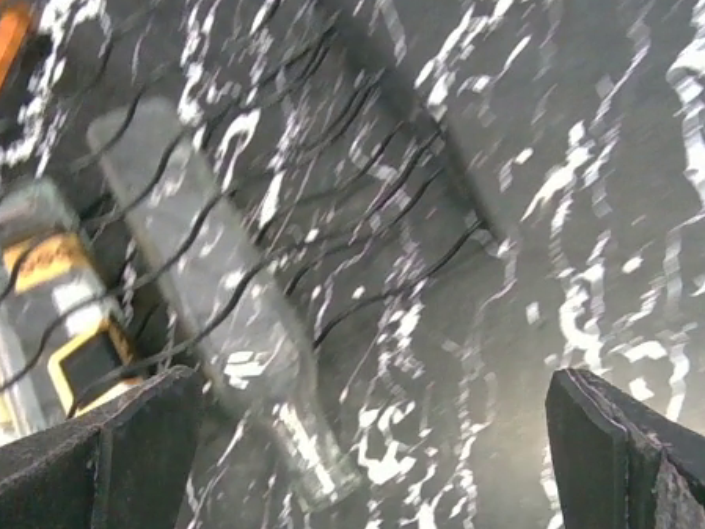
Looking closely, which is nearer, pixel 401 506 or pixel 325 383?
pixel 401 506

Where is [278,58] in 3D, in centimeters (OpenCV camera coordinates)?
(-4.9, -14.0, 48.0)

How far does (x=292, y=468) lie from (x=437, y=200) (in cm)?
17.6

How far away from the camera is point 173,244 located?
45.0cm

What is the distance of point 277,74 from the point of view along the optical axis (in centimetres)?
47.6

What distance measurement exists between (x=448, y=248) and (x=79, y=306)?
20.6 centimetres

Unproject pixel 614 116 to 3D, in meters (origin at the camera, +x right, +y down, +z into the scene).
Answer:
(0.153, -0.086, 0.389)

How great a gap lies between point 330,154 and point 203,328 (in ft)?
0.443

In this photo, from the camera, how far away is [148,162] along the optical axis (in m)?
0.485

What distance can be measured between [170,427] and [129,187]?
14.87 inches

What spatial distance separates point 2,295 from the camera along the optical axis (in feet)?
1.242

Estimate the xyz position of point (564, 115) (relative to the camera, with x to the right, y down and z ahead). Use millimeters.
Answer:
(126, -88, 399)

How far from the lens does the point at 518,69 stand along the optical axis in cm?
41.9

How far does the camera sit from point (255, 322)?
41.0 centimetres

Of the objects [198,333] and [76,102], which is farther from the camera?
[76,102]

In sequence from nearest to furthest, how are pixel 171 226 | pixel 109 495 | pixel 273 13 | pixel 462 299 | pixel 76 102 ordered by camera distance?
pixel 109 495
pixel 462 299
pixel 171 226
pixel 273 13
pixel 76 102

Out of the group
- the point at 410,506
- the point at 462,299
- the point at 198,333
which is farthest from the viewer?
the point at 198,333

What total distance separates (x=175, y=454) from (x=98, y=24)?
49.3cm

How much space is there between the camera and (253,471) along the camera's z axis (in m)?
0.392

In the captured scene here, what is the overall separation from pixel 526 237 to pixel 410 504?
0.161 metres

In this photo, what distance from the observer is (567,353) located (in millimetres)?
355

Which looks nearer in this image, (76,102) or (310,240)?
(310,240)

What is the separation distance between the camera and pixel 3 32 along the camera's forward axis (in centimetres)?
53.9
